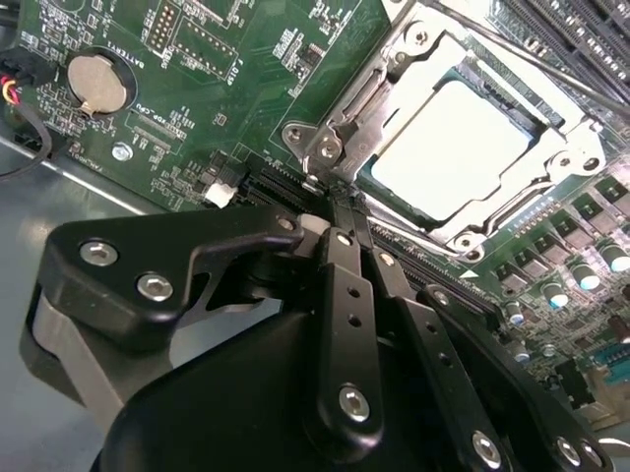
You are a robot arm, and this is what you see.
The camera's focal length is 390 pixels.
Tell me the distance between the camera and the surface at 85,234. I need it in centimetres.
7.4 centimeters
How far away does the surface at 322,321 sit from the point where this was shot? I need it in centimetres.
8.0 centimeters
Estimate the distance between the camera and the surface at 132,281. I need it in centimetres.
7.0 centimeters
Let me know the depth of the surface at 453,409. I need it in centimetres.
7.0 centimeters
